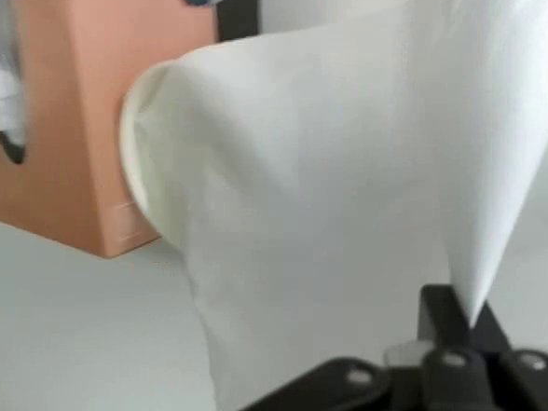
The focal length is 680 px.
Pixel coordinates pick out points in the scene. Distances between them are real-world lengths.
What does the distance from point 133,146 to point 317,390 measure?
232mm

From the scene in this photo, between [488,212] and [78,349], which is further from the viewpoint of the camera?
[78,349]

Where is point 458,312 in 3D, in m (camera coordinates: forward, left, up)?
(0.147, -0.041, -0.024)

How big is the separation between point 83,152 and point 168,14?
7.8 centimetres

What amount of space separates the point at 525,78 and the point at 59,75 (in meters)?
0.23

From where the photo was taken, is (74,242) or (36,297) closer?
(74,242)

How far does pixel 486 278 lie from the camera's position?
147 millimetres

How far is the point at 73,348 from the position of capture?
64.0cm

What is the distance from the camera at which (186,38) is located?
35.2cm

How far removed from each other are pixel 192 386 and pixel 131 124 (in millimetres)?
286

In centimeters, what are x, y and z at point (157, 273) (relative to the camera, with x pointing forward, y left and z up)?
(52.6, 8.8, -5.2)

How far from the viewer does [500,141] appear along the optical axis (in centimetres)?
14.4

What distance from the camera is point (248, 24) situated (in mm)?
393

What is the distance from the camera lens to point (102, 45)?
1.030ft

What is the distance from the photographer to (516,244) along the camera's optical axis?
0.33 m

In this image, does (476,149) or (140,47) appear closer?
(476,149)

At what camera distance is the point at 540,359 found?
0.12m

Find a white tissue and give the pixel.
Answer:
(319, 171)
